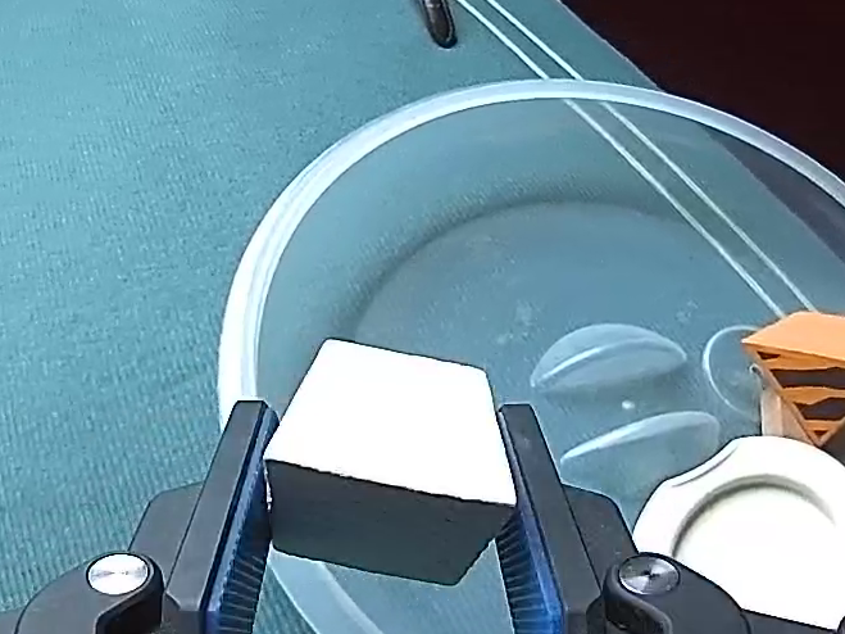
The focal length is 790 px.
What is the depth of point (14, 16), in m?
0.34
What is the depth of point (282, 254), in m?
0.21
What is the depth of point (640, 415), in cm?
21.8
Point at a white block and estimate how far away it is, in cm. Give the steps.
Pixel: (386, 451)
Edges: (272, 439), (513, 487)
Size in the image = √((513 − 272)² + (487 − 439)²) = 246 px
Actual size ≈ 3.1 cm
Distance = focal length × actual size / size in the image = 790 × 3.1 / 246 = 10.0 cm
